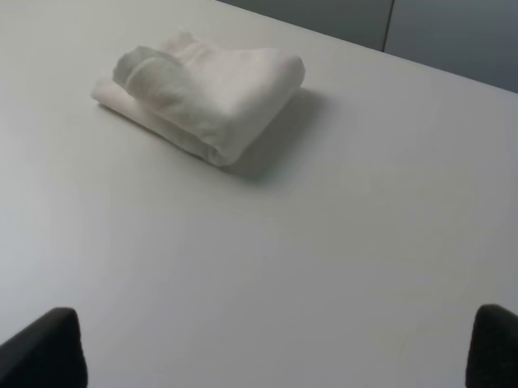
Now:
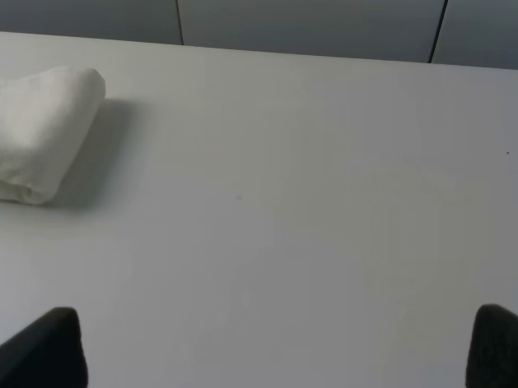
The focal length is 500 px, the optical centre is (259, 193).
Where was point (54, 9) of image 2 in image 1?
out of view
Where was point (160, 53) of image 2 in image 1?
[362, 56]
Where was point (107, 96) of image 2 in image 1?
[302, 85]
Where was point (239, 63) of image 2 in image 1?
[440, 84]
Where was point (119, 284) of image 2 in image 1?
[268, 260]
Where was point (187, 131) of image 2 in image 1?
[368, 137]
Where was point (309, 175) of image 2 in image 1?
[485, 217]
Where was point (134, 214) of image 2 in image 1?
[298, 201]
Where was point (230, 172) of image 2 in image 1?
[400, 189]
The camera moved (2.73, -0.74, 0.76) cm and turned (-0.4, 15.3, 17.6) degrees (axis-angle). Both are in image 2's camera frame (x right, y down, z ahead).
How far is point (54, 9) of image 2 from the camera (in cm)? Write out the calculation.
Match in image 1: out of view, so can't triangulate
Estimated depth ~ 79.2 cm
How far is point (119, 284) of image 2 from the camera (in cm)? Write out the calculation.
Match in image 1: (268, 260)
Lens distortion: small
With the camera's turn undone = (268, 260) rotated by (0.4, -15.3, -17.6) degrees = (154, 273)
Disparity in x = 154 - 119 = 35 px
Pixels from centre = 154 - 259 = -105 px
Depth = (focal length * move right - pixels from centre * move ahead) / disparity = (500 * 2.73 - (-105) * 0.76) / 35 = (1365 - (-79.8)) / 35 = 1444.8 / 35 = 41.3 cm
